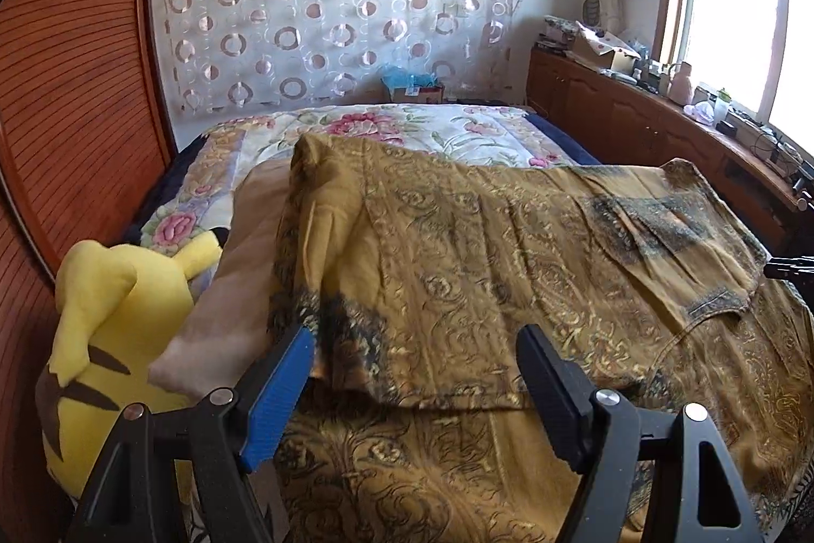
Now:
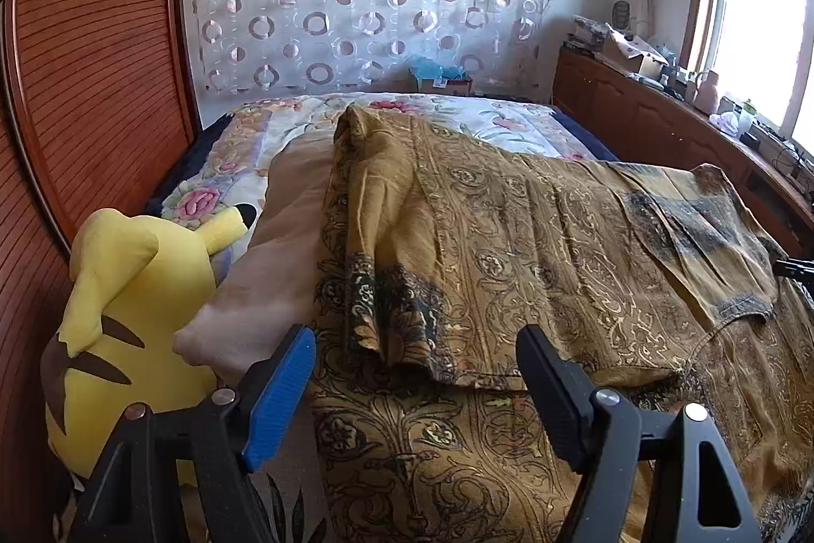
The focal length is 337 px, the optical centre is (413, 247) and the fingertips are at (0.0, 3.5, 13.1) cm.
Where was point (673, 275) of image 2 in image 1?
[637, 279]
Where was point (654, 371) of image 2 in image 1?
[613, 382]
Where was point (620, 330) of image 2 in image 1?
[576, 342]
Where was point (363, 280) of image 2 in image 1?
[307, 311]
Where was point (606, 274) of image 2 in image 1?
[564, 284]
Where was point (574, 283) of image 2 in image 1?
[527, 298]
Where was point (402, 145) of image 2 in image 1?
[351, 171]
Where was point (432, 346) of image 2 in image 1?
[375, 370]
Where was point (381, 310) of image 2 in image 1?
[327, 338]
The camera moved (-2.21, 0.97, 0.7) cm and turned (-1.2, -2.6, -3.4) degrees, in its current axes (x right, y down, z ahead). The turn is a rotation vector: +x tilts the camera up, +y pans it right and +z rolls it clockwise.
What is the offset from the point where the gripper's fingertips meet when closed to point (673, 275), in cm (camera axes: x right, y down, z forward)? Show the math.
Same point in image 1: (637, 279)
Lens distortion: too large to triangulate
Estimated depth ≈ 21.5 cm
Right of the camera ≈ 21.4 cm
Down from the camera ≈ 2.3 cm
From the fingertips = (right, down, depth) − fingertips = (21.4, 2.3, 21.5) − (0.0, 3.5, 13.1) = (21.4, -1.2, 8.4) cm
Between the fingers? no
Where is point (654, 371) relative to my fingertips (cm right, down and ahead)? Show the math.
Same point in image 1: (613, 382)
Lens distortion: too large to triangulate
Estimated depth ≈ 14.7 cm
Right of the camera ≈ 13.9 cm
Down from the camera ≈ 7.2 cm
From the fingertips = (right, down, depth) − fingertips = (13.9, 7.2, 14.7) − (0.0, 3.5, 13.1) = (13.9, 3.7, 1.6) cm
Between the fingers? no
